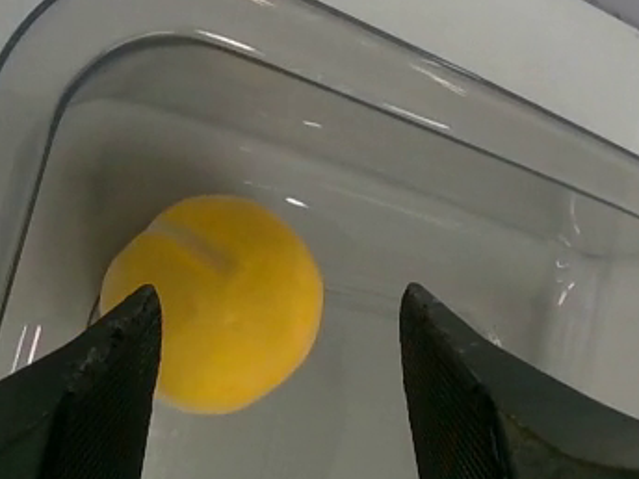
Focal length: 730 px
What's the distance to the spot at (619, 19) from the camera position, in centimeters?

35.5 centimeters.

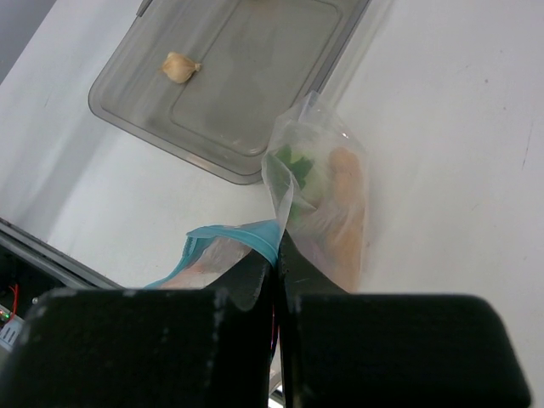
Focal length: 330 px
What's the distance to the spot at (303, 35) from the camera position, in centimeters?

53.9 centimeters.

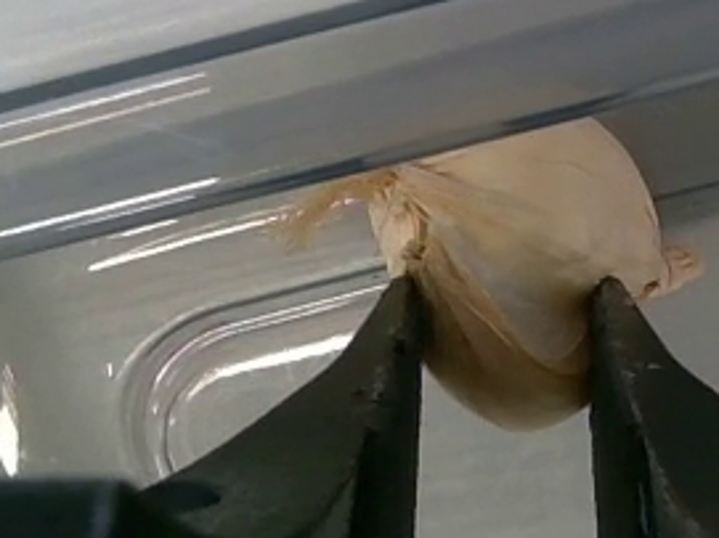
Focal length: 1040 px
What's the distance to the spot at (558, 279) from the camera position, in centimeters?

14.7 centimeters.

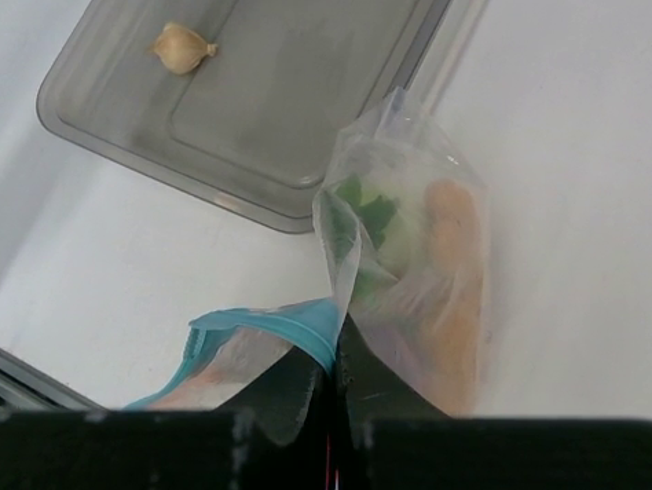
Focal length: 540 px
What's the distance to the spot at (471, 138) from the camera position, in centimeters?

48.5 centimeters.

